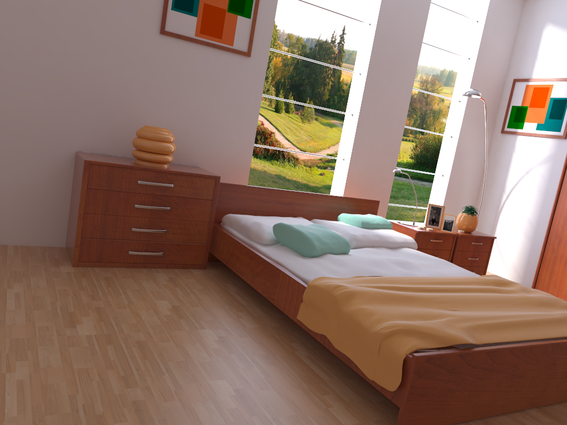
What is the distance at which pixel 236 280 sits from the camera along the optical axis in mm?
3089

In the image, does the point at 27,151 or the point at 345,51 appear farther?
the point at 345,51

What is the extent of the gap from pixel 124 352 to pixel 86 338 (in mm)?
187

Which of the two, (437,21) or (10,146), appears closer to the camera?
(10,146)

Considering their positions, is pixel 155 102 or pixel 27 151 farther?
pixel 155 102

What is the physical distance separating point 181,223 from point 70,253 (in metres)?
0.67

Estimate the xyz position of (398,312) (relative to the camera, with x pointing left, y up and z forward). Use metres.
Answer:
(-0.46, -0.40, 1.97)

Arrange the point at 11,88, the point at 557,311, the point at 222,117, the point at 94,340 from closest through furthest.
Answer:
the point at 94,340 → the point at 557,311 → the point at 11,88 → the point at 222,117

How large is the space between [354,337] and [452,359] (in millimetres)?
370

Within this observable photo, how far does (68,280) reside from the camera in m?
2.59

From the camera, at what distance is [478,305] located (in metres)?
2.29

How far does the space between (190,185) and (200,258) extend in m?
0.49

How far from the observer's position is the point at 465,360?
1.78m

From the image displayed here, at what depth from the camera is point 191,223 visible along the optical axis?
3097mm

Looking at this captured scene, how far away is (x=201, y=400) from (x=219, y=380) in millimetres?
162

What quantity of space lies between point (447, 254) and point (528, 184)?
1257mm

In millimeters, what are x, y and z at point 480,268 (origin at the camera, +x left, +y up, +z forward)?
(-1642, -464, 4097)

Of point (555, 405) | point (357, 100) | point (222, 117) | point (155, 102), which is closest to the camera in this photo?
point (555, 405)

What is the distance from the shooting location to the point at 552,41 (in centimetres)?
438

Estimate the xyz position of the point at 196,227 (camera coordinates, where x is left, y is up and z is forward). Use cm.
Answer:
(55, -10, 312)

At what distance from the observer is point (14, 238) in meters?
3.00

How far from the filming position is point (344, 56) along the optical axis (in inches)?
240

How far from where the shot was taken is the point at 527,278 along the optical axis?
441 centimetres
